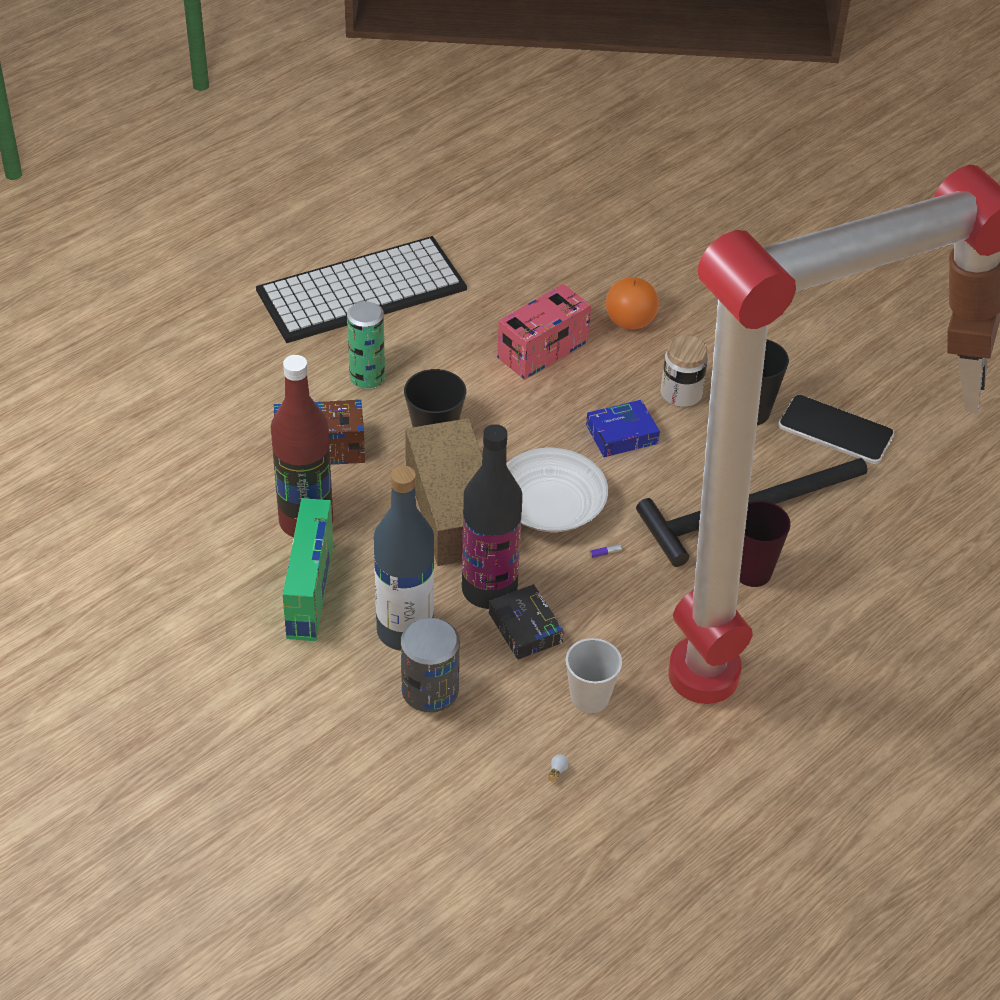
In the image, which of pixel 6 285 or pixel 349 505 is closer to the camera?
pixel 349 505

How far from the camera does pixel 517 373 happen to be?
2887 mm

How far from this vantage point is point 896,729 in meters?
2.471

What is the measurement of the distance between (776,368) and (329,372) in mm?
663

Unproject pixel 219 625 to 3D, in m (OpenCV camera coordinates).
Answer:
(-0.372, 0.167, 2.553)

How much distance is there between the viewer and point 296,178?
3185 millimetres

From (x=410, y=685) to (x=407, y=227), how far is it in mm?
955

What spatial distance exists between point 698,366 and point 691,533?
266 millimetres

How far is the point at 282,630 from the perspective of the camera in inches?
100.42

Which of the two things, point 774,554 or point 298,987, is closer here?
point 298,987

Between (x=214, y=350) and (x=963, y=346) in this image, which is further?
(x=214, y=350)

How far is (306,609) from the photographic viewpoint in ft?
8.171

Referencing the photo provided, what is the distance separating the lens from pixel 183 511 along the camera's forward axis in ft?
8.814

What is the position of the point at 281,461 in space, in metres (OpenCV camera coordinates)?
(-0.290, -0.051, 2.553)

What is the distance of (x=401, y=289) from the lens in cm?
298.6

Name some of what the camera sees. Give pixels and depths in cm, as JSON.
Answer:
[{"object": "bowl", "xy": [558, 488], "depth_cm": 273.0}]

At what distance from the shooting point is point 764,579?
2.614m

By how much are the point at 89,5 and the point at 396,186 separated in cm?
76.3
